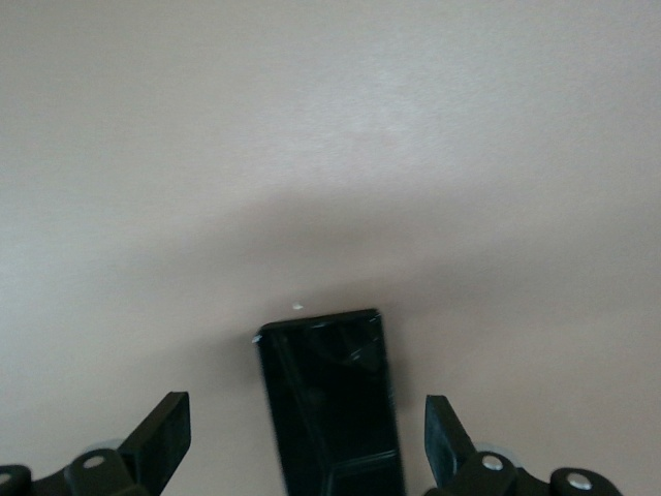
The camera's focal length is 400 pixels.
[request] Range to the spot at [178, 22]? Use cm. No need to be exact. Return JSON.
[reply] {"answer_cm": 20}
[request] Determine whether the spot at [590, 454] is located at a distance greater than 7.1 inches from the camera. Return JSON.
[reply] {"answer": true}
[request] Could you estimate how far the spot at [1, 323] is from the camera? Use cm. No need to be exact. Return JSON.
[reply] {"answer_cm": 23}
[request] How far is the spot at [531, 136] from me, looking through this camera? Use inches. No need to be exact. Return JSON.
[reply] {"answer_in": 8}
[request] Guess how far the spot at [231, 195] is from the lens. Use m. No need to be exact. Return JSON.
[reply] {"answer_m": 0.22}
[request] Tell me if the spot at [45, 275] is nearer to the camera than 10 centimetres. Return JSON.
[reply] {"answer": false}
